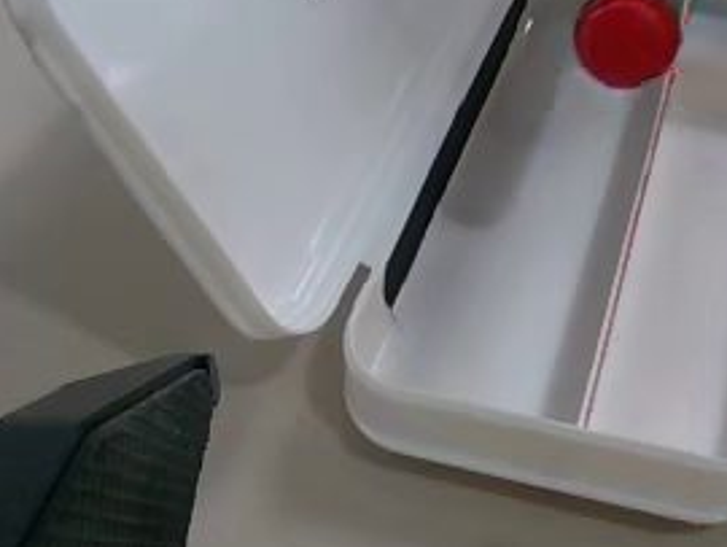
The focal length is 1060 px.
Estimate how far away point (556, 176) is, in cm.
26.5
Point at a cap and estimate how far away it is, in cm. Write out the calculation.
Pixel: (628, 28)
Edges: (574, 37), (679, 37)
Apparent span = 679 - 574 = 105 px
Actual span ≈ 2.2 cm
Distance = focal length × actual span / apparent span = 1060 × 2.2 / 105 = 22.2 cm
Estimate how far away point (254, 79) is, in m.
0.196
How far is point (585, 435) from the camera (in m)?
0.190
